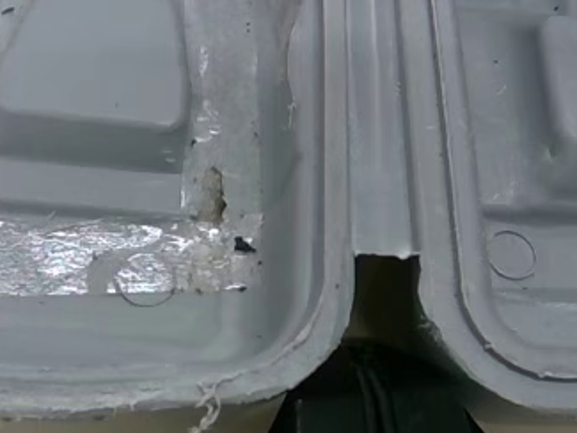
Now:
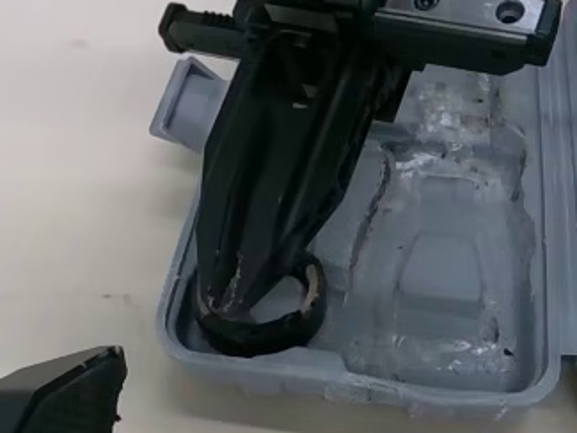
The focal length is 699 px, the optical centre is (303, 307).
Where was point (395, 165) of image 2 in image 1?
out of view
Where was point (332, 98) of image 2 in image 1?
out of view
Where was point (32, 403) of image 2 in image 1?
on the gripper
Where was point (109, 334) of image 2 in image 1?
out of view
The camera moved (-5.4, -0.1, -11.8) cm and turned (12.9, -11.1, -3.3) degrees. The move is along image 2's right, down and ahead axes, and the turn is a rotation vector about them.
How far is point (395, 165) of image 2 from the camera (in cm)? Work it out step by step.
Match in image 1: out of view, so can't triangulate
Estimated depth ≈ 25.6 cm
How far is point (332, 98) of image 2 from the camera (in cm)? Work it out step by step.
Match in image 1: out of view, so can't triangulate
Estimated depth ≈ 17.8 cm
